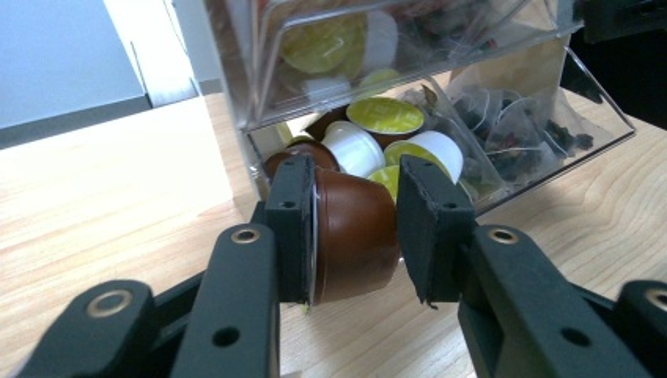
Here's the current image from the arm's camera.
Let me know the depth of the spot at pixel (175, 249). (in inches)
10.6in
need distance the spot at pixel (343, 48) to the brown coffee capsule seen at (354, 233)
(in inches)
4.0in
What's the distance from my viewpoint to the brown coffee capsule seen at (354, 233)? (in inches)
4.0in
